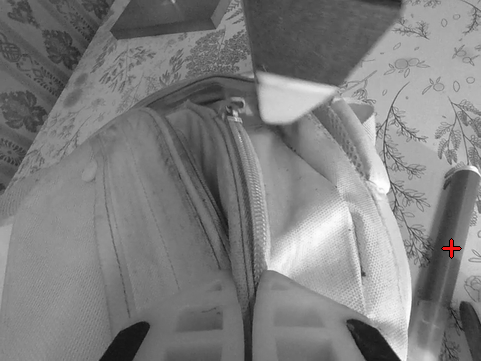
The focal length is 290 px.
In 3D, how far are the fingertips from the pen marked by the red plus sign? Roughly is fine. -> 16cm
